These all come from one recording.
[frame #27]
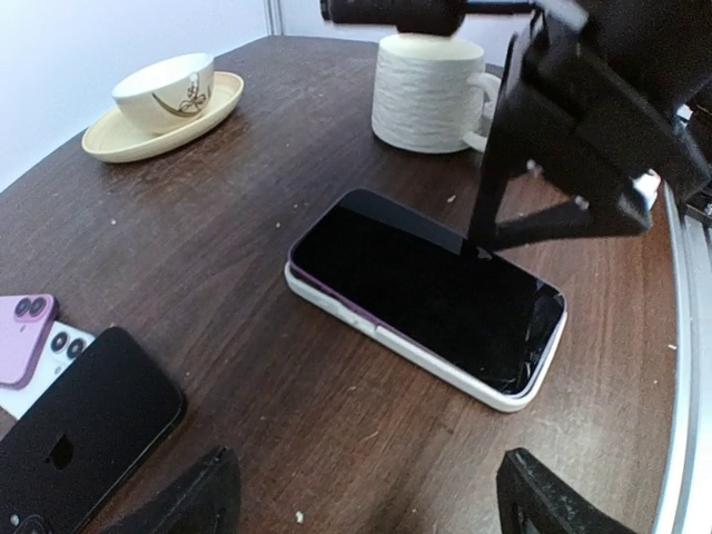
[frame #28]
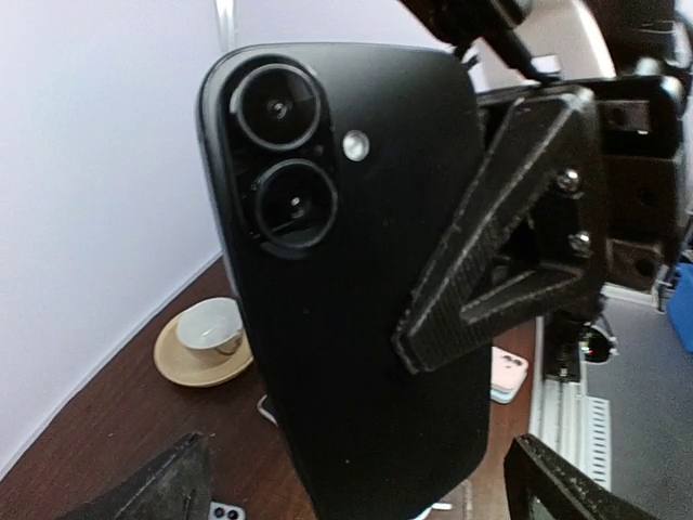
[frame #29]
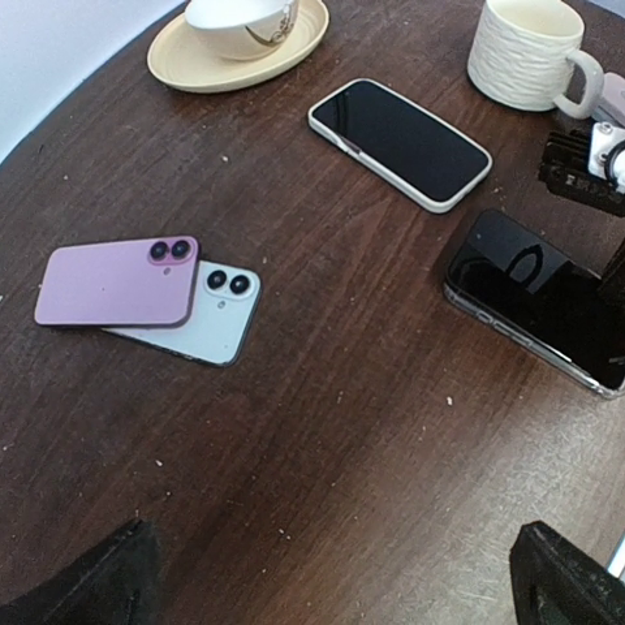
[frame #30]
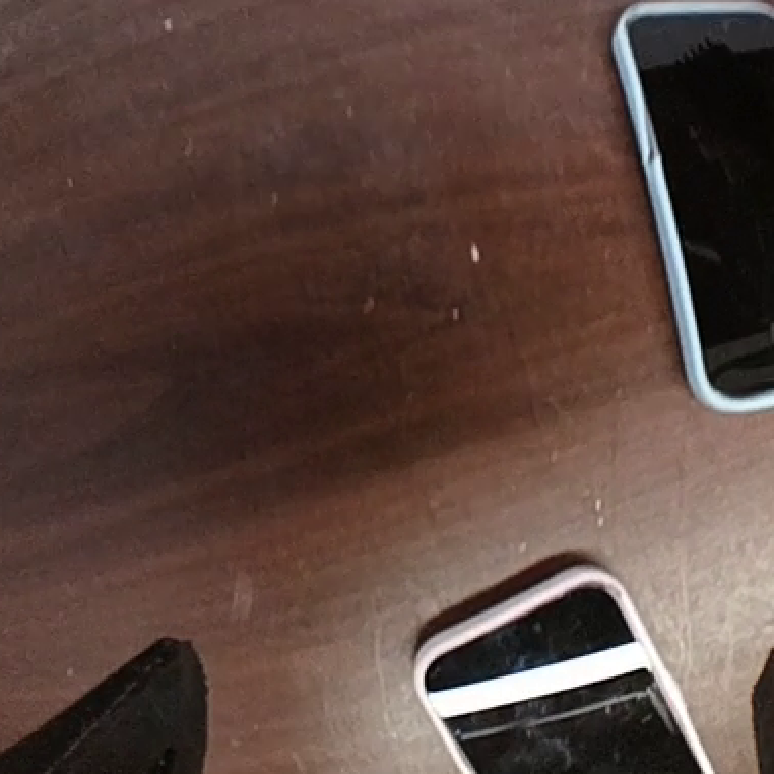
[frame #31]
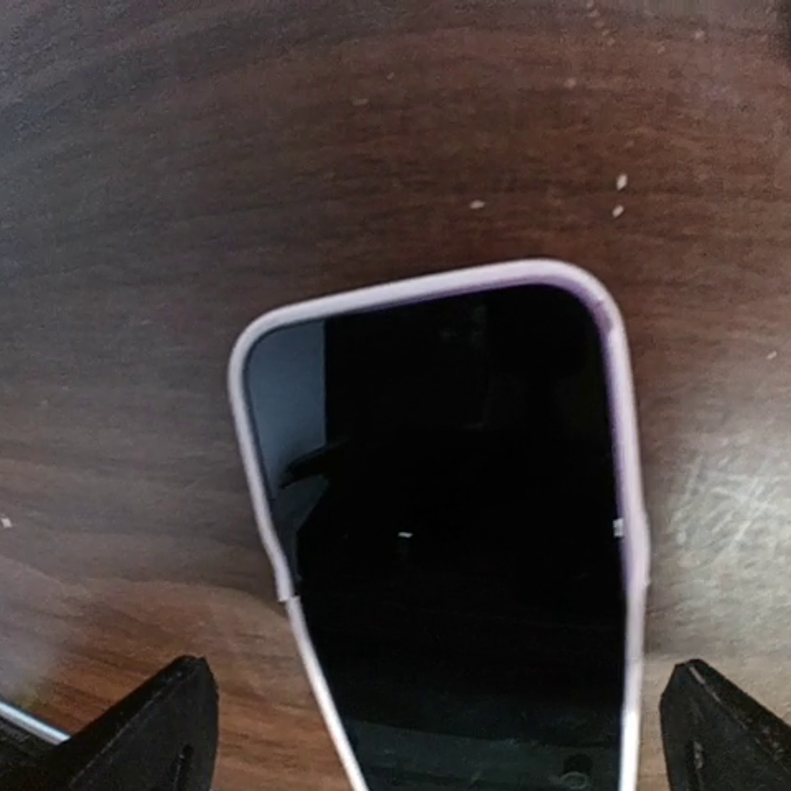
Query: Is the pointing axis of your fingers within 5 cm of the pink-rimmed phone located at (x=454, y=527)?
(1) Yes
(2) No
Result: 1
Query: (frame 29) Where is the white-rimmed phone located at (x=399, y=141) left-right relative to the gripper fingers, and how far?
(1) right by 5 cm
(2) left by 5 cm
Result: 1
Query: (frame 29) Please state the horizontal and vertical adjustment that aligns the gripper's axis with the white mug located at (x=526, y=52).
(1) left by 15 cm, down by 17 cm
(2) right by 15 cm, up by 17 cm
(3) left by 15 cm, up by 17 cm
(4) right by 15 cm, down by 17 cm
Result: 2
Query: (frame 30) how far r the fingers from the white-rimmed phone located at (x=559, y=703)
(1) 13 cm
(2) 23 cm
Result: 1
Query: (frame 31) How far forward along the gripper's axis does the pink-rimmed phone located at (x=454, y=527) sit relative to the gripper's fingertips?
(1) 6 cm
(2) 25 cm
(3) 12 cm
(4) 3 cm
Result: 4
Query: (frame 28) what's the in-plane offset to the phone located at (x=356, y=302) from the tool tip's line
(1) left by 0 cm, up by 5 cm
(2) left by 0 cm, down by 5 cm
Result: 1
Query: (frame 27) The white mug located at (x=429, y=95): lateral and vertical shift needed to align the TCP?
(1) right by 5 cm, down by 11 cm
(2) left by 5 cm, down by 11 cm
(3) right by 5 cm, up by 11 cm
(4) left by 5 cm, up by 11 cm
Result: 3
